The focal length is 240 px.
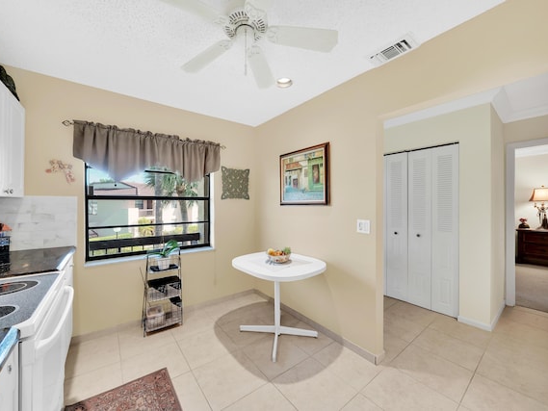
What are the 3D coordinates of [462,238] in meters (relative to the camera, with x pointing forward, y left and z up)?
(2.75, -2.10, -0.37)

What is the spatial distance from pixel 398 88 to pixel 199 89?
1.77 metres

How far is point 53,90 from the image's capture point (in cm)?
211

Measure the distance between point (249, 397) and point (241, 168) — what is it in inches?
99.7

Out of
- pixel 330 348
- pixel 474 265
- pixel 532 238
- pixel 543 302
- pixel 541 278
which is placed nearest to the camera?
pixel 330 348

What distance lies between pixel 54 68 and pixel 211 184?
180 cm

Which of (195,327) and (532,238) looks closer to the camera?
(195,327)

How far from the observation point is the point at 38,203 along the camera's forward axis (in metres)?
2.07

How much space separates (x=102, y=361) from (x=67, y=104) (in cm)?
232

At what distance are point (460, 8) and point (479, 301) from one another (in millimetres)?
2717

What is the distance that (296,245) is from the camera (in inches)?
112

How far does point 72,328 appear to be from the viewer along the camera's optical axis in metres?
2.18

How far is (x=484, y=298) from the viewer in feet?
8.49

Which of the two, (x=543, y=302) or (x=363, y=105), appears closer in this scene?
(x=363, y=105)

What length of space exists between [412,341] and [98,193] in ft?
11.4

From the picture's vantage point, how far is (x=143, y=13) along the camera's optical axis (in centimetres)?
142

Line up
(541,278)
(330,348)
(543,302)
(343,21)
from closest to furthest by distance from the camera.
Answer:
(343,21)
(330,348)
(543,302)
(541,278)

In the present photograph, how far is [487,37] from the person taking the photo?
4.85 feet

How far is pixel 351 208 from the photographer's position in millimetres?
2255

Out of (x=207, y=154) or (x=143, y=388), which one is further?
(x=207, y=154)

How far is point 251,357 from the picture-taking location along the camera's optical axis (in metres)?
2.09

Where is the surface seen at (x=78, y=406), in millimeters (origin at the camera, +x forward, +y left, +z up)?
(1538, 1292, -1326)

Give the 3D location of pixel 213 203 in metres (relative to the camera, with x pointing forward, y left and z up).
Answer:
(3.16, 0.81, 0.03)
